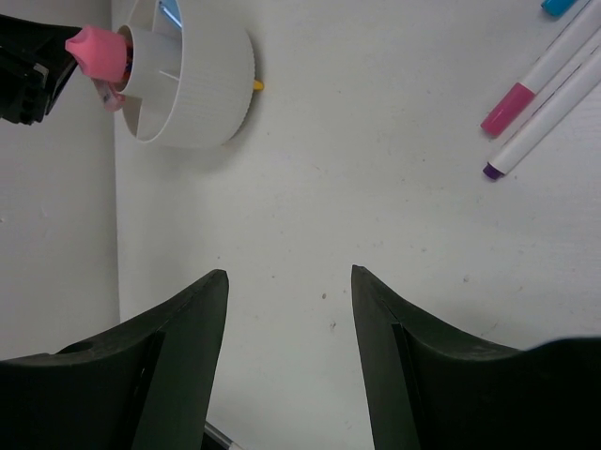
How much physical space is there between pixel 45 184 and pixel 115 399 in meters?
0.751

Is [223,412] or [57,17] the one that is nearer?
[223,412]

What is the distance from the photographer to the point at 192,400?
101 millimetres

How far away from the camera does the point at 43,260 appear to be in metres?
0.661

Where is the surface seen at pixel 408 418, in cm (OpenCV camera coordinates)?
(2.0, 3.7, 7.0)

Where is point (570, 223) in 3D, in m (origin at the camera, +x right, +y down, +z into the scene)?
(0.149, -0.002, 0.203)

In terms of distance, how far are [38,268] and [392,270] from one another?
2.152ft

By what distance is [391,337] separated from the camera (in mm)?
83

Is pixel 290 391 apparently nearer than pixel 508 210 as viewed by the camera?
No

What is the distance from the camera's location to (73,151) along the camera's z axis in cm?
69.5

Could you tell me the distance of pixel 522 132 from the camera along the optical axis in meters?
0.211

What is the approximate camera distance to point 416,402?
0.065m

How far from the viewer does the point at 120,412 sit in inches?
2.46

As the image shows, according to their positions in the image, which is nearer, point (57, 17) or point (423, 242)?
point (423, 242)

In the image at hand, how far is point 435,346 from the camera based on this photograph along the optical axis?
71 mm

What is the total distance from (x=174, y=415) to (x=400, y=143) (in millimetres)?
240

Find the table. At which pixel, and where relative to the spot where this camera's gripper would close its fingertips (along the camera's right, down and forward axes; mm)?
(375, 187), offset (63, -51, 144)

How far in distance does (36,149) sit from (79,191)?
9.9 centimetres
